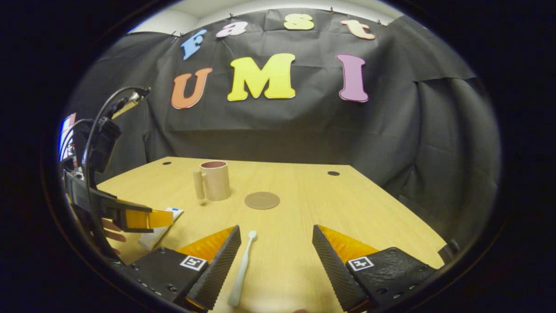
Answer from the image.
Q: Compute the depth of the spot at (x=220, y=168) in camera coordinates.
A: 34.3 cm.
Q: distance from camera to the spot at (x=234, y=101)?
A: 68.9 cm.
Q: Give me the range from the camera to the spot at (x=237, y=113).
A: 69.3 cm.
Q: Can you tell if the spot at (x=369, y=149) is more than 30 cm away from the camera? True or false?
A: True.
